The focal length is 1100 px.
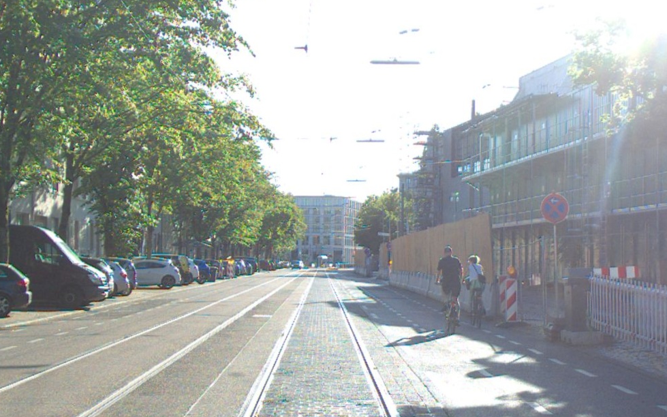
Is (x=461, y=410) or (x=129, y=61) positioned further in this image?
(x=129, y=61)

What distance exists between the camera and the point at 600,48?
26.1 metres

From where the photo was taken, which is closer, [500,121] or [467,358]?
[467,358]

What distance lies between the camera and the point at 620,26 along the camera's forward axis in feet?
77.7

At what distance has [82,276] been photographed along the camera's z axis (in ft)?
121

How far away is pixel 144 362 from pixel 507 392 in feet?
19.9

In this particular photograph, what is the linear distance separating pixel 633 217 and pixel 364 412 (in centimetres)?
3159

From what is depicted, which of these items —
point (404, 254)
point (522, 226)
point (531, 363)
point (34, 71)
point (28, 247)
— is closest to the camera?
point (531, 363)

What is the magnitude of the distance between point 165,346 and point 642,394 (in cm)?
930

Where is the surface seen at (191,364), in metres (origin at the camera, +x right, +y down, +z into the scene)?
(-2.04, 2.16, 16.11)

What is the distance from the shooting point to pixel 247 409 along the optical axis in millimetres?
11708

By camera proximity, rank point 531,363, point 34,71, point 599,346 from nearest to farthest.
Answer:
point 531,363, point 599,346, point 34,71

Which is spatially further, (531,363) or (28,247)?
(28,247)

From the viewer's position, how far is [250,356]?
17624mm

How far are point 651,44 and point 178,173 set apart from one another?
4168cm

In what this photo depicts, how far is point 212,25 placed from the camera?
3287 centimetres

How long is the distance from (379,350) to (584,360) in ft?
12.0

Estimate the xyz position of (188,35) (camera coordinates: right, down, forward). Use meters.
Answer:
(-4.57, -5.23, 35.78)

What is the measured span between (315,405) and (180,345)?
862 centimetres

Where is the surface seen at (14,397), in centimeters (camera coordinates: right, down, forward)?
(-352, 200, 1247)

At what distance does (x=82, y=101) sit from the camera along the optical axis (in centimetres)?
3620

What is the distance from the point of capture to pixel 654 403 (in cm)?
1221

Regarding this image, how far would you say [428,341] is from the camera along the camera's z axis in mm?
21400
